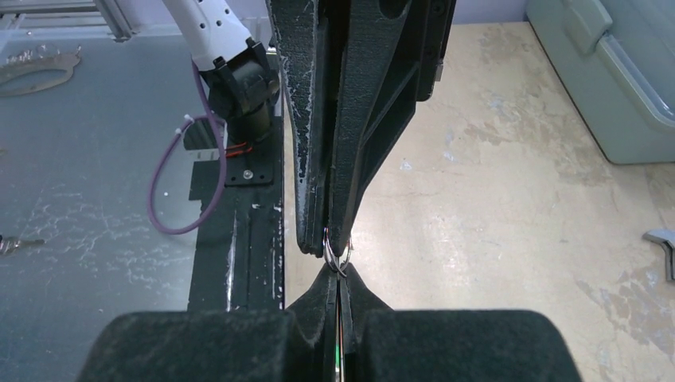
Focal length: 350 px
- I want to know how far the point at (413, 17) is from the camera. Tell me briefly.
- From the lens, the point at (413, 17) is about 4.6 in away.
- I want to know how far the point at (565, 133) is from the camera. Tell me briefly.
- From the lens, the point at (565, 133) is about 21.6 in away.
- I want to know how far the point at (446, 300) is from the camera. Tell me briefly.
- From the lens, the point at (446, 300) is about 16.4 in away.
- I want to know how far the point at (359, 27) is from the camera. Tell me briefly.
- From the lens, the point at (359, 27) is about 3.9 in away.
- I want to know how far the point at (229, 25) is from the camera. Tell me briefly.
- From the lens, the point at (229, 25) is about 15.4 in away.
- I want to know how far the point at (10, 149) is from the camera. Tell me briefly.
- From the lens, the point at (10, 149) is about 20.3 in away.
